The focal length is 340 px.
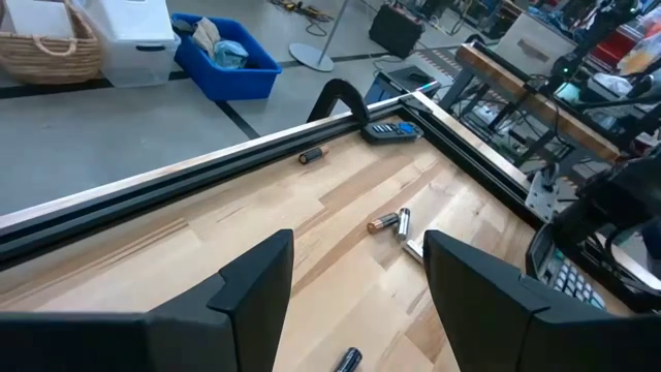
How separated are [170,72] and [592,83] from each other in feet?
6.825

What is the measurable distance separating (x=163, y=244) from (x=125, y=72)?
1.638 m

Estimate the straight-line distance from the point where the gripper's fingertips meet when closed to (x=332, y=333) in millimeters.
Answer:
218

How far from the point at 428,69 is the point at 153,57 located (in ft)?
8.446

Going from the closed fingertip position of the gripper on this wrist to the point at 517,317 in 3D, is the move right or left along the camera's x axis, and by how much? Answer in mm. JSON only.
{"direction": "right", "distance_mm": 25}

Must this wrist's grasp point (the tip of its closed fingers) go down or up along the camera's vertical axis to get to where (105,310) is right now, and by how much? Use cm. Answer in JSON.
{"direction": "down", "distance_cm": 7.2}

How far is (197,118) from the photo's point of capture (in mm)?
1687

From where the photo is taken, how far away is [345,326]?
1.008ft

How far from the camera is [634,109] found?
4.403 ft

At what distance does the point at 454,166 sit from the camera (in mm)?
610

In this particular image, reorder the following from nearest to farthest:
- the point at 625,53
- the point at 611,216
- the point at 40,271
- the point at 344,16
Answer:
1. the point at 40,271
2. the point at 611,216
3. the point at 625,53
4. the point at 344,16

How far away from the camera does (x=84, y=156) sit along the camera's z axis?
128.3 centimetres

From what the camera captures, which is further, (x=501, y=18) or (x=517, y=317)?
(x=501, y=18)

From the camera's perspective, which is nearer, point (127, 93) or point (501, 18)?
point (127, 93)

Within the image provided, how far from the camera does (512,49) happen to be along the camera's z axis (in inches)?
58.11

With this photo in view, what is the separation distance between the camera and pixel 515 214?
58.3 centimetres

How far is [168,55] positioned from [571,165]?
189.0cm

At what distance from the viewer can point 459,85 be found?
1.573 metres

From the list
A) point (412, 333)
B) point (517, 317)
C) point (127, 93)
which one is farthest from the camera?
point (127, 93)

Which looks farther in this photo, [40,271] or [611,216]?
[611,216]

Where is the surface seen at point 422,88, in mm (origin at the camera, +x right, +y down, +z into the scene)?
(467, -519, 1727)

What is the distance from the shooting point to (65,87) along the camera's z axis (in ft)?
4.859

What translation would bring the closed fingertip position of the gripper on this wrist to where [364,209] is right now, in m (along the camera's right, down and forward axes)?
(0.030, 0.007, 0.319)

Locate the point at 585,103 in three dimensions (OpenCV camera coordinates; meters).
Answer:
(1.065, -0.358, 1.396)

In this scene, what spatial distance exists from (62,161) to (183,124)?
52.2 cm

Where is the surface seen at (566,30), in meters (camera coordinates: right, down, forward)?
(0.957, -0.647, 1.354)

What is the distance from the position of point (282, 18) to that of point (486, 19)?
2.828 metres
